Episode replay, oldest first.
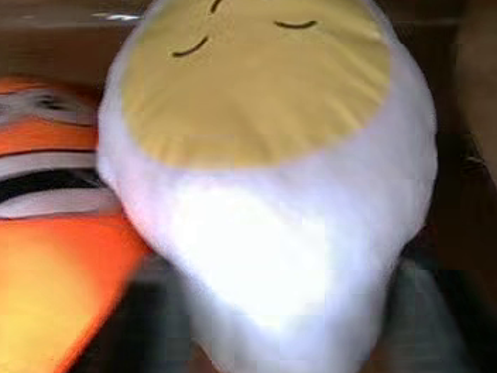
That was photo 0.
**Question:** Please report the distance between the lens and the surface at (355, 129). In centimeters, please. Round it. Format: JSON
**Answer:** {"answer_cm": 9}

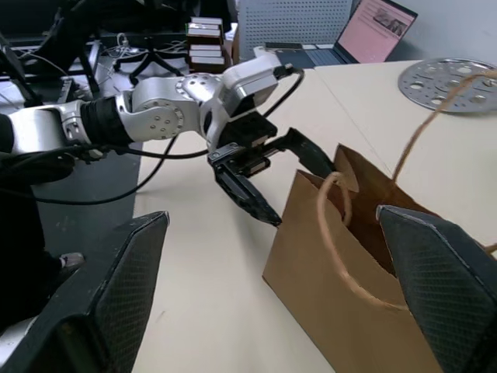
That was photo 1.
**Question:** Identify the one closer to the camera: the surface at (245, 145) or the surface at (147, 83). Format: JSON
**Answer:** {"answer": "surface at (245, 145)"}

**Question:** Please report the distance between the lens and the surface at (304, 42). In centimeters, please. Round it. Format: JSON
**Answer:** {"answer_cm": 118}

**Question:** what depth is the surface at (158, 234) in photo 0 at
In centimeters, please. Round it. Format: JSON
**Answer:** {"answer_cm": 9}

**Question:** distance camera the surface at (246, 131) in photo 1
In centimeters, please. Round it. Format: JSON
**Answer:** {"answer_cm": 28}

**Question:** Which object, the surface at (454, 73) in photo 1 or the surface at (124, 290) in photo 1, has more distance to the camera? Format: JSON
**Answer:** {"answer": "surface at (454, 73) in photo 1"}

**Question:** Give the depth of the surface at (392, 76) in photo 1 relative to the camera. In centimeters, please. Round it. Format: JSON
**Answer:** {"answer_cm": 69}

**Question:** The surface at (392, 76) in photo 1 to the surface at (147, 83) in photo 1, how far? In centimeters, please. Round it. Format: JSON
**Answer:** {"answer_cm": 59}

